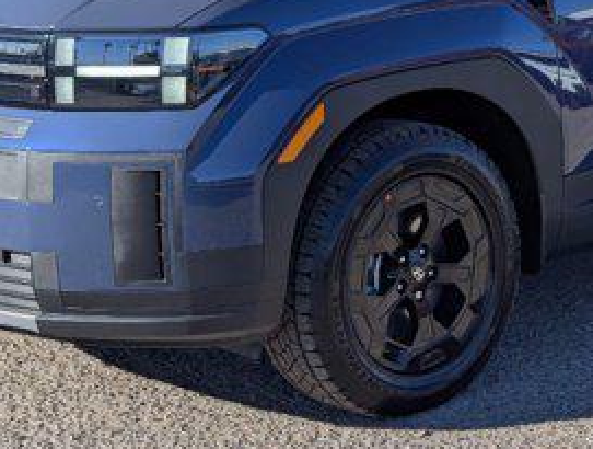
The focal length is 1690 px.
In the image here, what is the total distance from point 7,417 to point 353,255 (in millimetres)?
1105

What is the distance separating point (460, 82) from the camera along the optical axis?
4643 millimetres

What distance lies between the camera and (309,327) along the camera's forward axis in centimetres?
449

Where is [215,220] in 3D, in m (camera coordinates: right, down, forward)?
(-0.20, -0.01, 4.23)

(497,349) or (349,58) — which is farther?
(497,349)

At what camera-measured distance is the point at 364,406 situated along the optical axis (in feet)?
15.3

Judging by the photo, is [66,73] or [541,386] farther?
[541,386]

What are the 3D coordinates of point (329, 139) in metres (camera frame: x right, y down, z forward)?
(0.08, -0.22, 4.38)

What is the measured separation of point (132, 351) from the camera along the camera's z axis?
5.38 meters

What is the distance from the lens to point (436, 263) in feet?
15.6

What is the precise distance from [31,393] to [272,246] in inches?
43.4

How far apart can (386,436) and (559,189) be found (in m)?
0.92

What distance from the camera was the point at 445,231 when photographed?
4.78m

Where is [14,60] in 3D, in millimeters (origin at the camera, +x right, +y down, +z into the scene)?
(-709, -415, 4323)

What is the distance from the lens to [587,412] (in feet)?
15.7

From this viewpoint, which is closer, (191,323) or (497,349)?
(191,323)

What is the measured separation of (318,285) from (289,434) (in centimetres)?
48

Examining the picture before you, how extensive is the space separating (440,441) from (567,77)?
3.69ft

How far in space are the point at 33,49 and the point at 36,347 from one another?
144cm

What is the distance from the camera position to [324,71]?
434 centimetres

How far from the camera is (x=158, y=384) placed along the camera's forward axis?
5109 mm
